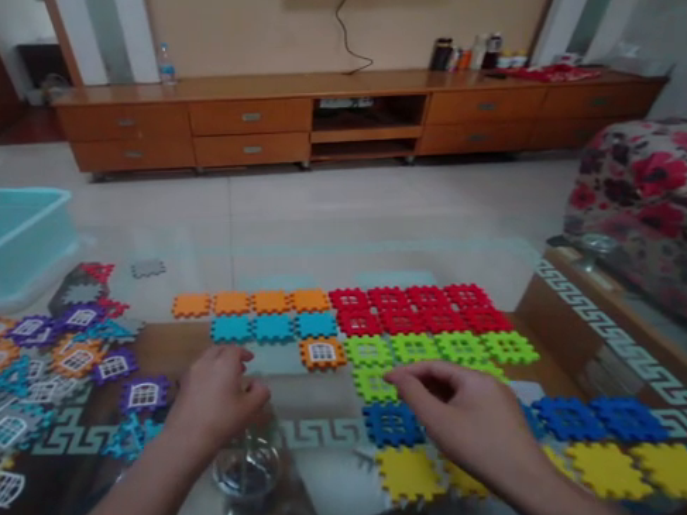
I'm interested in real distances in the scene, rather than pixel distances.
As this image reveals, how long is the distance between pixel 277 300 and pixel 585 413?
15.00 inches

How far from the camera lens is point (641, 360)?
0.61m

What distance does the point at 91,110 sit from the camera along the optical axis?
1.64 m

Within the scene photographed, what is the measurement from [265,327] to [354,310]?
128mm

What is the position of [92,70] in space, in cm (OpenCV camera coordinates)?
(-112.6, -111.1, 171.2)

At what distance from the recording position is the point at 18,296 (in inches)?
23.46

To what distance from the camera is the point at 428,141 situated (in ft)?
6.46

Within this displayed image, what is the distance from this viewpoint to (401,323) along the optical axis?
618mm

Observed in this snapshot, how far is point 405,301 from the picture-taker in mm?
658

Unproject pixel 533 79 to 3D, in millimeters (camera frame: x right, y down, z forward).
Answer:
(783, -987, 1888)

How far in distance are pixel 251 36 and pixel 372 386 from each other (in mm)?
2005

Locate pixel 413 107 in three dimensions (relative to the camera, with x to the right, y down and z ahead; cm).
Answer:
(35.1, -100.4, 220.6)

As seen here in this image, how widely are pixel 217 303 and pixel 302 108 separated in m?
1.43

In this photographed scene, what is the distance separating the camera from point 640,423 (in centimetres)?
52.5

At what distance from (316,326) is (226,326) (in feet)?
0.39

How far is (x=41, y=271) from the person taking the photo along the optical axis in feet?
2.08

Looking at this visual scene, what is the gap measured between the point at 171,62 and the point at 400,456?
2126 mm

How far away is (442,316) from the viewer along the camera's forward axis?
2.089 feet
